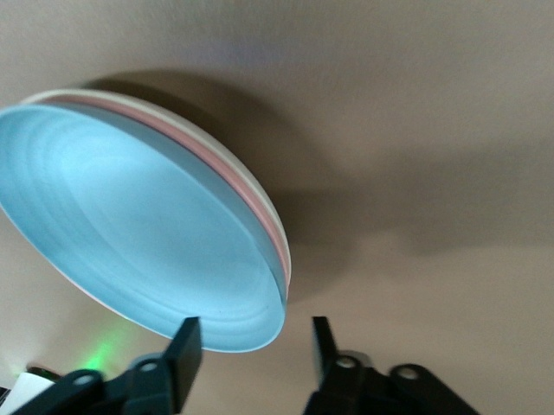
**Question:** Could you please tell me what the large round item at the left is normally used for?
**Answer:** It is a plate, normally used for serving or holding food.

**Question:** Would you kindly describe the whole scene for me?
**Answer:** A stack of round plates, with a blue one on top and pink and beige ones beneath, sits at the left on a plain beige surface. Two black gripper fingers reach in from the bottom edge, and there is a green glow at the lower left. Soft shadows fall across the surface to the right of the plates.

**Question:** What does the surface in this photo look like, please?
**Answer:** A plain, beige surface

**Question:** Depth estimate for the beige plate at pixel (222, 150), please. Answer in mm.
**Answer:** 156 mm

